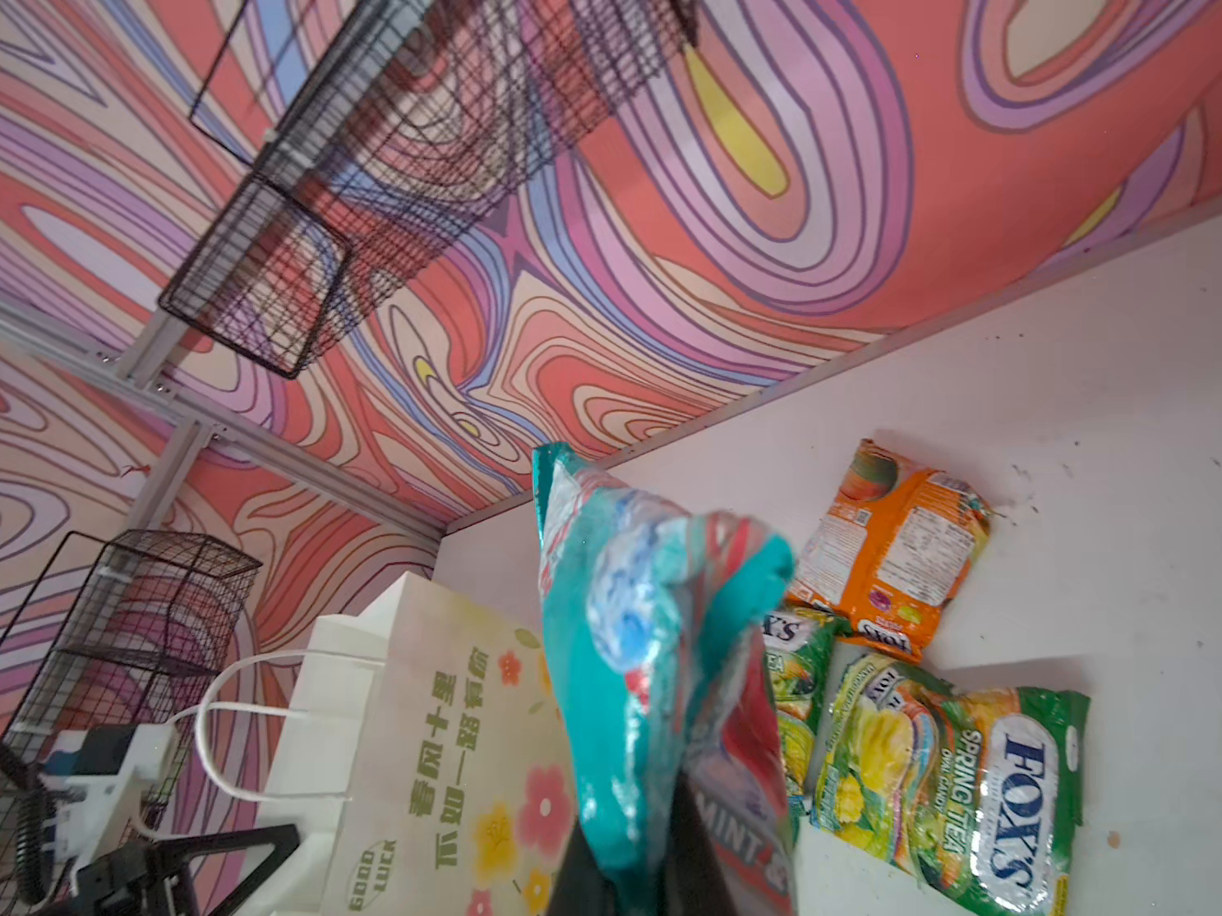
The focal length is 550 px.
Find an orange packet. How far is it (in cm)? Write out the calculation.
Position in the image: (893, 549)
Opposite edges: (852, 625), (936, 470)
Size in the image = √((936 - 852)² + (625 - 470)²) = 176 px
True size ≈ 13.0 cm
Depth = focal length × true size / size in the image = 550 × 13.0 / 176 = 40.6 cm
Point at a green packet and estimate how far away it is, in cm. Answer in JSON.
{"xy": [975, 823], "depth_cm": 32.3}
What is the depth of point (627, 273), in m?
0.55
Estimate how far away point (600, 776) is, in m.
0.07
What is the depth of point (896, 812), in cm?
35.2
